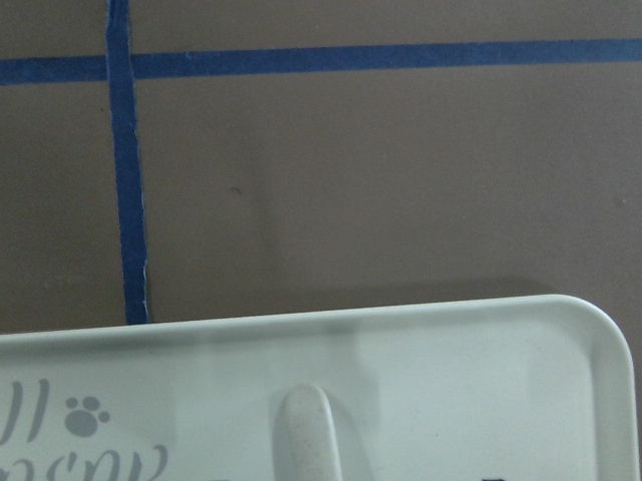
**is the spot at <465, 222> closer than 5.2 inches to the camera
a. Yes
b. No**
b. No

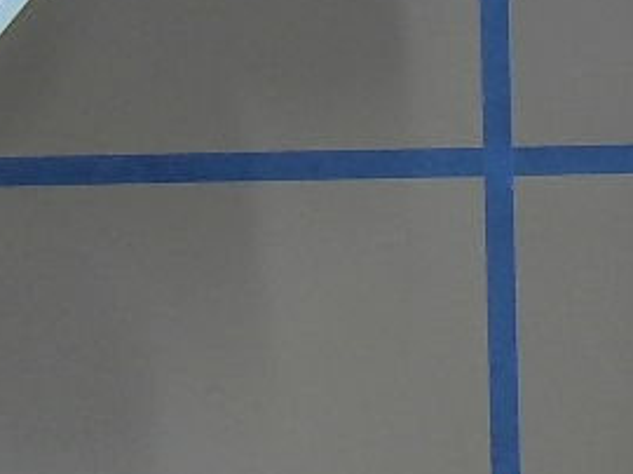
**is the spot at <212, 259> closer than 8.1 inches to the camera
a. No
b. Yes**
a. No

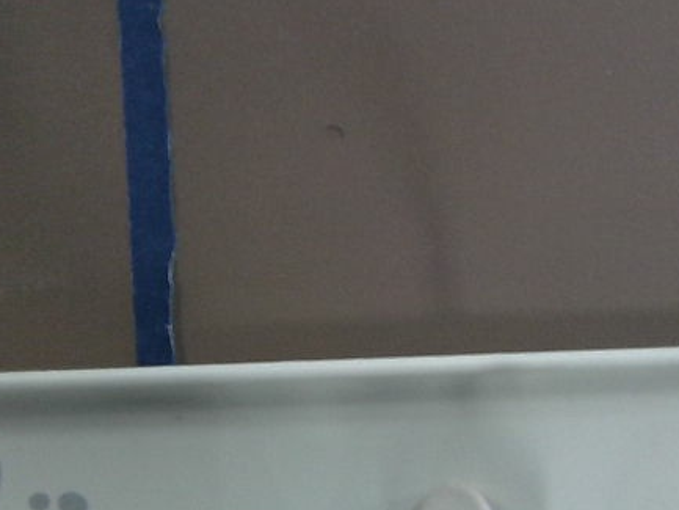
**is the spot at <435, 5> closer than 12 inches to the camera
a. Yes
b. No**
a. Yes

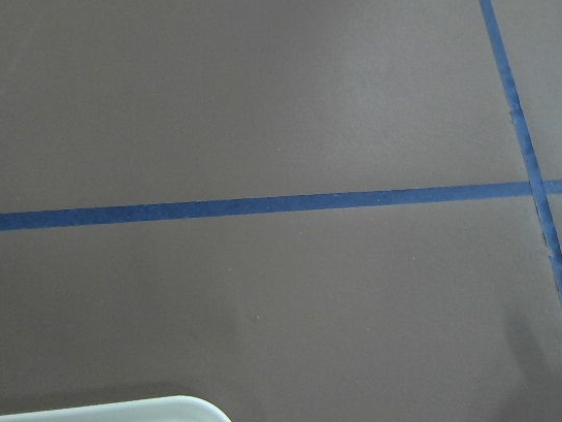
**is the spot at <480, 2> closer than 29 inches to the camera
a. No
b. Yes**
b. Yes

